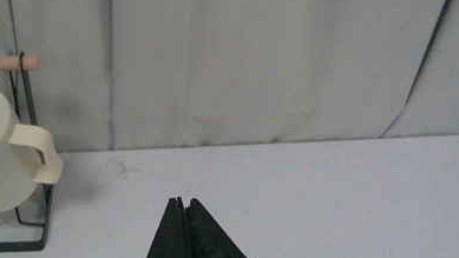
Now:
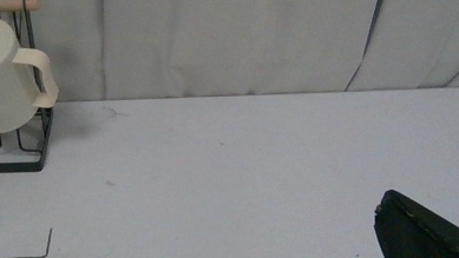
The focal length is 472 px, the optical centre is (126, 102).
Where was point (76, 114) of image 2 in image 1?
[81, 170]
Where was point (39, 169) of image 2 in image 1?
[41, 247]
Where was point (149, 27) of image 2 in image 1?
[164, 76]
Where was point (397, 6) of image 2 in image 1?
[448, 51]
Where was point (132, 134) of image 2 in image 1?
[146, 197]
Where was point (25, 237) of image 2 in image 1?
out of view
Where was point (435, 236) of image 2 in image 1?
on the gripper
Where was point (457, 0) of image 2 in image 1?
out of view
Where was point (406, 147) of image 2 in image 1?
out of view
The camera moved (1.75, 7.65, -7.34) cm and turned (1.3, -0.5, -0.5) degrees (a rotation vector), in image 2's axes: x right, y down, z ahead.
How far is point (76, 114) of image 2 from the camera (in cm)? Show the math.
Match in image 1: (81, 170)
Lens distortion: small
With the camera's turn undone = (81, 170) rotated by (-1.3, 0.5, 0.5) degrees = (84, 181)
Parallax in y = 181 - 114 = 67 px
Pixels from centre = 181 - 102 = 79 px
Depth = (focal length · move down - pixels from centre · move ahead) / parallax = (472 · 7.65 - 79 · (-7.34)) / 67 = (3610.8 - (-579.86)) / 67 = 4190.66 / 67 = 62.5 cm
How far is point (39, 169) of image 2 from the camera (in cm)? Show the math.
Match in image 1: (41, 247)
Lens distortion: small
With the camera's turn undone = (41, 247) rotated by (-1.3, 0.5, 0.5) degrees = (43, 258)
Parallax in y = 258 - 169 = 89 px
Pixels from centre = 258 - 102 = 156 px
Depth = (focal length · move down - pixels from centre · move ahead) / parallax = (472 · 7.65 - 156 · (-7.34)) / 89 = (3610.8 - (-1145.04)) / 89 = 4755.84 / 89 = 53.4 cm
